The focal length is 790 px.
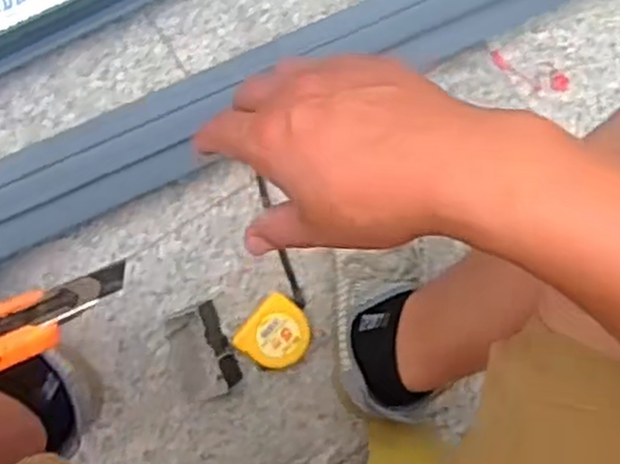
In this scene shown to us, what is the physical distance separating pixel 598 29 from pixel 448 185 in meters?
0.642

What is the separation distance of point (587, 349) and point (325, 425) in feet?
1.444

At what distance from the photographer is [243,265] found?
2.750 ft

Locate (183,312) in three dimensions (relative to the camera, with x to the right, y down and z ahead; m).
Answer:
(-0.127, 0.080, 0.812)

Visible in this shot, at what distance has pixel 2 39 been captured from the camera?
0.762 metres

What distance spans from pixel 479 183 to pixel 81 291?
18.3cm

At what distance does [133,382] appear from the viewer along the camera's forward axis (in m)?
0.828

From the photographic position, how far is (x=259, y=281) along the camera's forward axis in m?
0.836

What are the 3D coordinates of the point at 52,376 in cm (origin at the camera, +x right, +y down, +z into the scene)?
(-22.2, 12.4, 70.3)

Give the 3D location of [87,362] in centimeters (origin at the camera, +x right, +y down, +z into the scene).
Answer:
(-22.2, 12.9, 81.2)

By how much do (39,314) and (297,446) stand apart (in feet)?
1.717

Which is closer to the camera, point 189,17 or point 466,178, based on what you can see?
point 466,178

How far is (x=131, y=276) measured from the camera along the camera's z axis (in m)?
0.822

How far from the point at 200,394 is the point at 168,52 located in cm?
35.9

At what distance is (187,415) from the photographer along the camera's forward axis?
824 mm

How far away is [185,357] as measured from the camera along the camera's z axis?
821 millimetres

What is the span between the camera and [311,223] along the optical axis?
1.301ft

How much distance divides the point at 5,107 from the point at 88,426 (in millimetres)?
334

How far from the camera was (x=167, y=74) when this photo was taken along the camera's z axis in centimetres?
83.3
